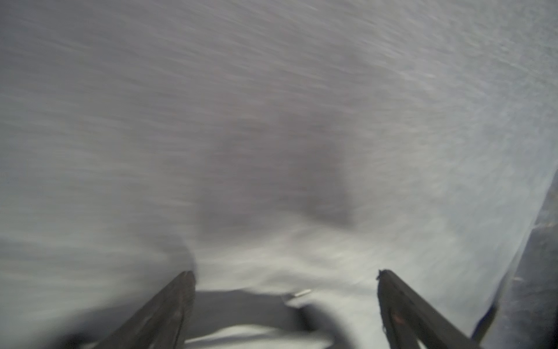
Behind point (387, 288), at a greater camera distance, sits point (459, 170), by 2.4 in.
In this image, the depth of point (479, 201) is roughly 6.2 in.
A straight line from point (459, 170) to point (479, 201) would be 1.4 in long.
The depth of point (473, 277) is 7.1 in.
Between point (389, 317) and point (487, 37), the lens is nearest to point (389, 317).
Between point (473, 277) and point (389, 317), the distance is 6.5 in.
